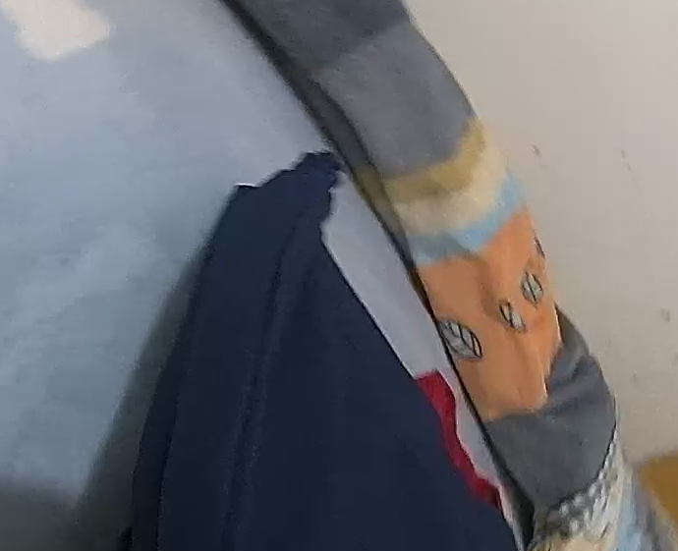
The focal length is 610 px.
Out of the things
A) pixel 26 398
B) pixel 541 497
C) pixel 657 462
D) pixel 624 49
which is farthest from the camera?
pixel 657 462

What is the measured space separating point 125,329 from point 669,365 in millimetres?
1323

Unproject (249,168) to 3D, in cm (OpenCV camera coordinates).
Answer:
(-5.0, -6.3, 34.6)

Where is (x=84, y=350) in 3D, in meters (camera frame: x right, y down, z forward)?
(-0.075, 0.021, 0.165)

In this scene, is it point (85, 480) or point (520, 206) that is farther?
point (520, 206)

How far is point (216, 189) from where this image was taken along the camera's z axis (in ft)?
0.973

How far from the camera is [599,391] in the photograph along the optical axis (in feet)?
2.087

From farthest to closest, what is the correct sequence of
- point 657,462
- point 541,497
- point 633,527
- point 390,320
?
point 657,462 > point 633,527 > point 541,497 > point 390,320

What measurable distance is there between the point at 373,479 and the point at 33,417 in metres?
0.162

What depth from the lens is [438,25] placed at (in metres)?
0.953

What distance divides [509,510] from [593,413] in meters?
0.144

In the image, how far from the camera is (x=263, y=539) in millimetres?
179

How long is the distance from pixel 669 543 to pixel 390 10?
860 millimetres

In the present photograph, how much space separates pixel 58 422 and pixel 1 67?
0.139 metres

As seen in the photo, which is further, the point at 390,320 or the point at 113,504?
the point at 390,320

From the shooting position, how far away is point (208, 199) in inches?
11.11

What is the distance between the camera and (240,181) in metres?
0.325

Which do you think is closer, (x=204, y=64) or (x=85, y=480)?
(x=85, y=480)

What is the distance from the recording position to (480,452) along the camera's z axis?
0.580 meters

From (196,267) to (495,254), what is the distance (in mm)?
368

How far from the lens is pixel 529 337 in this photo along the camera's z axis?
1.893 ft

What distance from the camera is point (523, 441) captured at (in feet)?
1.946

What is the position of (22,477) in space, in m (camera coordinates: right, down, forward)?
(-0.076, 0.048, 0.125)
